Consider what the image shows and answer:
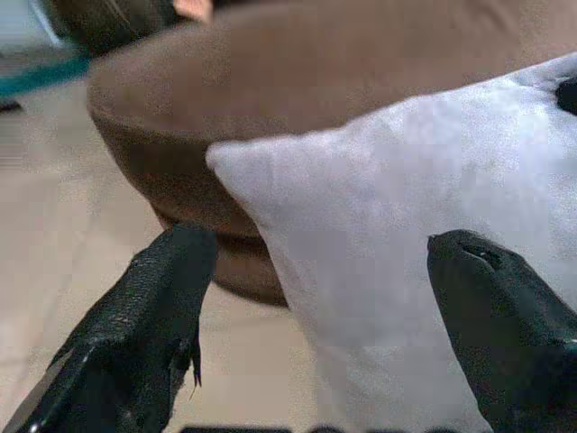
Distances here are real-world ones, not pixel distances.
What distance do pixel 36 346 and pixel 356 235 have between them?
686 millimetres

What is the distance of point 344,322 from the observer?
0.308 meters

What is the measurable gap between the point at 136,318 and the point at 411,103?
25.5 centimetres

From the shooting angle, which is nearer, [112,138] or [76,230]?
[112,138]

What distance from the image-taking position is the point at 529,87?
0.271m

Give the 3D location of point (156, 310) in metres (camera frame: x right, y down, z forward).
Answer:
(-0.024, 0.016, 0.064)

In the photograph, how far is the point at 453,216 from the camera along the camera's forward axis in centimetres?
24.5

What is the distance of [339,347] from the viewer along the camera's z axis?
1.072 ft

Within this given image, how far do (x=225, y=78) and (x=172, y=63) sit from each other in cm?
8.6

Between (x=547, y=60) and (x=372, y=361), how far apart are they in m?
0.291

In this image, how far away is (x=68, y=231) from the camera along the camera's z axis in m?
0.868

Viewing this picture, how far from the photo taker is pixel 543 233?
23.8cm

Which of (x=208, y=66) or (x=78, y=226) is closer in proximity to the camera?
(x=208, y=66)

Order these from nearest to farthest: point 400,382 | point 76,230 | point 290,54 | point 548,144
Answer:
1. point 548,144
2. point 400,382
3. point 290,54
4. point 76,230

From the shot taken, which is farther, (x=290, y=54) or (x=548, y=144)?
(x=290, y=54)

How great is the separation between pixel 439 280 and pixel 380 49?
1.002ft

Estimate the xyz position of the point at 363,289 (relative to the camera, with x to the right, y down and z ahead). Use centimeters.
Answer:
(5.4, 5.6, 28.5)

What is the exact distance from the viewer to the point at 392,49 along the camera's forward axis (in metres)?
0.341

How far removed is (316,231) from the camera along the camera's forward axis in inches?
11.49

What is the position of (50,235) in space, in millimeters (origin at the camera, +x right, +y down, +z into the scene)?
(-584, 44, 869)

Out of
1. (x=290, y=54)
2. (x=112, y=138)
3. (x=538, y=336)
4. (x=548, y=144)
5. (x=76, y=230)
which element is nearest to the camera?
(x=538, y=336)

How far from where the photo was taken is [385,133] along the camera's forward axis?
261 mm

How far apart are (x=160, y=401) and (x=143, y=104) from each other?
1.262 feet
